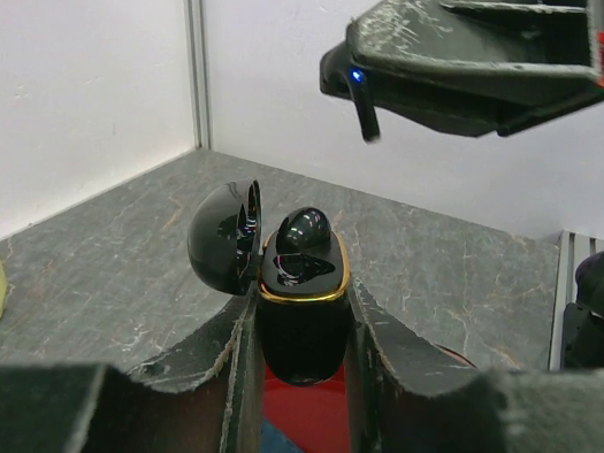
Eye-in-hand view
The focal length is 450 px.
**Question:** Please tell me the depth of the surface at 185,230 as seen from the camera.
**Answer:** about 682 millimetres

**Question:** Please tell me the depth of the surface at 427,347 as seen from the camera.
**Answer:** about 88 millimetres

**Question:** Please tell me the depth of the surface at 283,4 as seen from the camera.
**Answer:** about 781 millimetres

**Question:** Please tell me the depth of the surface at 85,140 as seen from the camera.
**Answer:** about 752 millimetres

